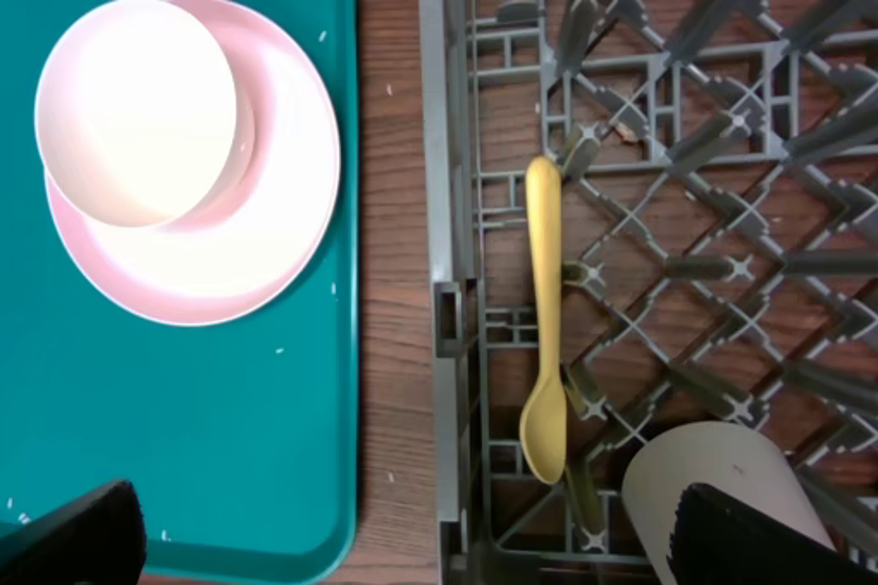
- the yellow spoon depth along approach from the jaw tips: 14.5 centimetres
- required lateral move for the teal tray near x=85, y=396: left
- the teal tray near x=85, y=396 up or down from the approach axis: down
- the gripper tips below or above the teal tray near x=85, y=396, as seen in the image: below
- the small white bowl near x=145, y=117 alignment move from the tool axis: left by 16.1 centimetres, up by 3.6 centimetres
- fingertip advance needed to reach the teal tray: 23.5 centimetres
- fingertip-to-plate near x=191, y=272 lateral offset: left by 13.3 centimetres
